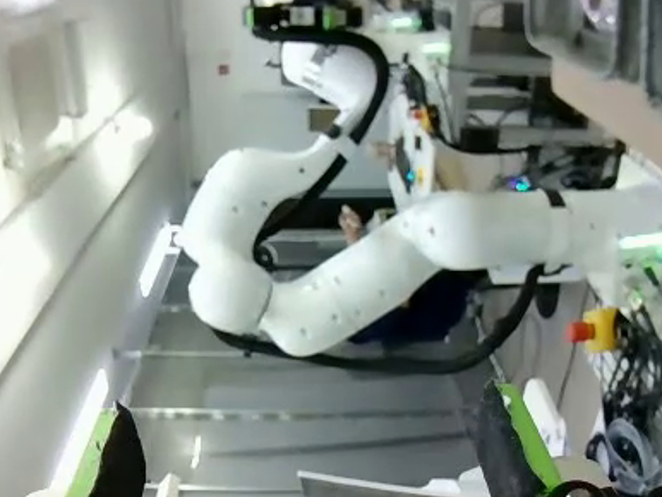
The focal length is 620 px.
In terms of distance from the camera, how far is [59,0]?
2.92 m

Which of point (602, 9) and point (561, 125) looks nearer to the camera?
point (602, 9)

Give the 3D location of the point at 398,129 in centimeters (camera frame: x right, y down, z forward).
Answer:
(33.2, -57.5, 300.1)

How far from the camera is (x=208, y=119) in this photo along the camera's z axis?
562.5 cm

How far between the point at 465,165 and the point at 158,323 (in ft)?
8.97

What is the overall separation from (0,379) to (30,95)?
4.404 feet

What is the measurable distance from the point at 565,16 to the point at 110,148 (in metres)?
3.31

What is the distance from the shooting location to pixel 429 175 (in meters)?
2.51

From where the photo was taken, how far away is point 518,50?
92.92 inches

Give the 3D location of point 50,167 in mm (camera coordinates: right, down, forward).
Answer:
(-1401, -411, 2920)

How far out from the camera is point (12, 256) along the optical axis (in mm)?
2546

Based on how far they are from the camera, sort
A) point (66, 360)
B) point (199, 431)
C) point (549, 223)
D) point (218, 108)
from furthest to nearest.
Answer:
point (218, 108), point (199, 431), point (66, 360), point (549, 223)

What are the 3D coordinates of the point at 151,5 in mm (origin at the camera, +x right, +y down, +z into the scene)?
(-1336, -1842, 4382)

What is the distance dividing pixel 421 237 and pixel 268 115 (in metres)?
4.96

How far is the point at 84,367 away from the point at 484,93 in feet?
8.23

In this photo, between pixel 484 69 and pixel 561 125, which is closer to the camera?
pixel 484 69

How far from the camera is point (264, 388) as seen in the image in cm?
408.6

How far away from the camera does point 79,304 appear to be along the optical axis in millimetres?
3257

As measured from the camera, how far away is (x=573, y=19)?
82.6cm

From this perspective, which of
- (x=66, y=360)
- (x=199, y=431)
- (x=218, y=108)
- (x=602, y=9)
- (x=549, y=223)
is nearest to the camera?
(x=602, y=9)

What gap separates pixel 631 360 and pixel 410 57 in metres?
1.65

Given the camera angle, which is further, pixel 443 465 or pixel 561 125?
pixel 443 465

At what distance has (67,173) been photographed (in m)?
3.09
